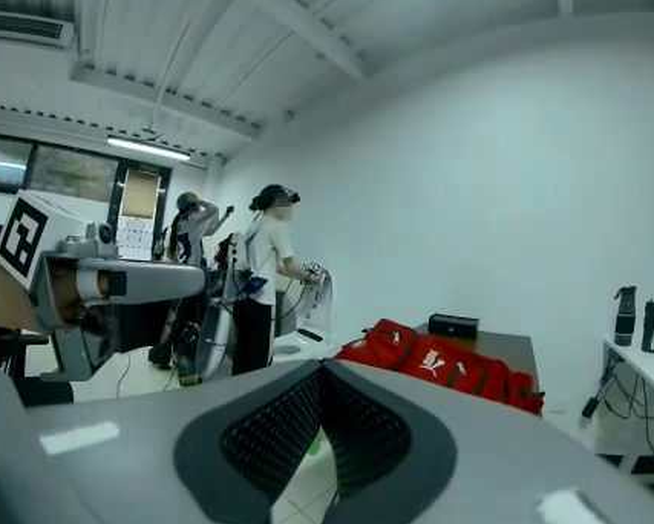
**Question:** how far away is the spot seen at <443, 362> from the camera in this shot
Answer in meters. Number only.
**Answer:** 0.50

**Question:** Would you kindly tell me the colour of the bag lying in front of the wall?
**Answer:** The bag is red.

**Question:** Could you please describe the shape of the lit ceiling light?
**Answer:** The lit ceiling light is long and narrow, like a straight bar.

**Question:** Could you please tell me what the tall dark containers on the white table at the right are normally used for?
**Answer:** Holding drinks

